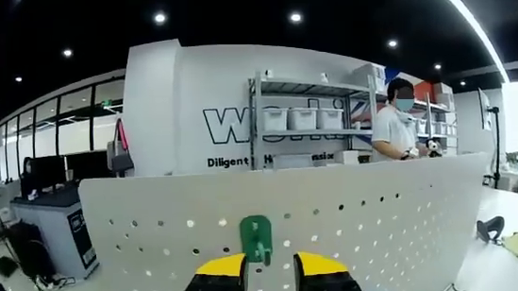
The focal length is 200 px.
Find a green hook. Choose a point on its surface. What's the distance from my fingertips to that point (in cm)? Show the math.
Where the fingertips would meet: pixel (263, 238), depth ≈ 12.4 cm
Green hook: pixel (256, 239), depth ≈ 15.5 cm
Forward = object depth − fingertip depth = 15.5 − 12.4 = 3.1 cm
Right of the fingertips ≈ -0.7 cm
Down from the fingertips ≈ 1.3 cm
Total distance = √(forward² + right² + down²) = √(3.1² + (-0.7)² + 1.3²) = 3.4 cm
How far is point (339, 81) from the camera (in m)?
2.83
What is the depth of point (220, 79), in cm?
245.7
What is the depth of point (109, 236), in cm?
13.0
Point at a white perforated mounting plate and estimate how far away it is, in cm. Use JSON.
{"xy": [385, 223], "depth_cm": 18.4}
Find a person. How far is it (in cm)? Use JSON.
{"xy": [396, 128], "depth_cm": 131.4}
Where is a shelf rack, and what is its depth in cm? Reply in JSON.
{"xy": [311, 132], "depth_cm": 214.1}
